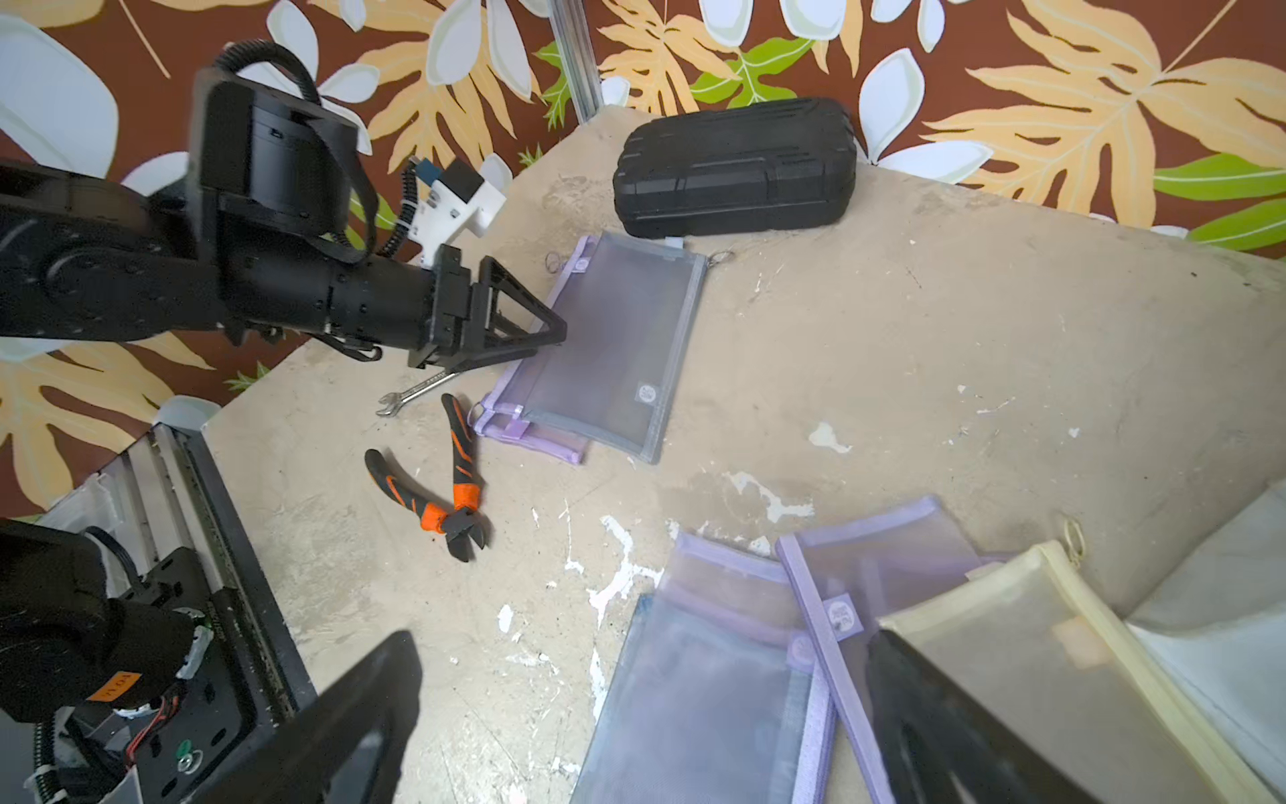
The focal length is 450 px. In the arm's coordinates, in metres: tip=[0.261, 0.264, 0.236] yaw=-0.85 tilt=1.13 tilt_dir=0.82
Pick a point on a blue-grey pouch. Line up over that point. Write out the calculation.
Blue-grey pouch: pixel (696, 702)
Going straight down, the gripper lands at: (715, 728)
Error right in the picture ~ -0.009 m
Error up in the picture ~ 0.012 m
Picture right, in the arm's axes = (cos(yaw), sin(yaw)) = (cos(-0.85), sin(-0.85)) = (0.660, -0.751)
Picture up, in the arm's axes = (-sin(yaw), cos(yaw)) = (0.751, 0.660)
Move = error right * picture right + error up * picture up = -0.009 * (0.660, -0.751) + 0.012 * (0.751, 0.660) = (0.003, 0.015) m
Goal = tip + move = (0.261, 0.264) + (0.003, 0.015) = (0.264, 0.279) m
Length of the move = sqrt(0.003**2 + 0.015**2) = 0.015 m
Lined up already (within 0.02 m)? 0.015 < 0.02, so yes
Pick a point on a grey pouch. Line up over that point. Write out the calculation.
Grey pouch: pixel (620, 348)
Going straight down, the gripper lands at: (715, 728)
Error right in the picture ~ -0.064 m
Error up in the picture ~ 0.286 m
Picture right, in the arm's axes = (cos(yaw), sin(yaw)) = (cos(-0.85), sin(-0.85)) = (0.660, -0.751)
Picture up, in the arm's axes = (-sin(yaw), cos(yaw)) = (0.751, 0.660)
Move = error right * picture right + error up * picture up = -0.064 * (0.660, -0.751) + 0.286 * (0.751, 0.660) = (0.173, 0.237) m
Goal = tip + move = (0.261, 0.264) + (0.173, 0.237) = (0.434, 0.501) m
Length of the move = sqrt(0.173**2 + 0.237**2) = 0.293 m
Lined up already (within 0.02 m)? 0.293 >= 0.02, so no
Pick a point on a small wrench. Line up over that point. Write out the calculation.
Small wrench: pixel (410, 396)
Going straight down, the gripper lands at: (715, 728)
Error right in the picture ~ -0.287 m
Error up in the picture ~ 0.267 m
Picture right, in the arm's axes = (cos(yaw), sin(yaw)) = (cos(-0.85), sin(-0.85)) = (0.660, -0.751)
Picture up, in the arm's axes = (-sin(yaw), cos(yaw)) = (0.751, 0.660)
Move = error right * picture right + error up * picture up = -0.287 * (0.660, -0.751) + 0.267 * (0.751, 0.660) = (0.011, 0.392) m
Goal = tip + move = (0.261, 0.264) + (0.011, 0.392) = (0.272, 0.656) m
Length of the move = sqrt(0.011**2 + 0.392**2) = 0.392 m
Lined up already (within 0.02 m)? 0.392 >= 0.02, so no
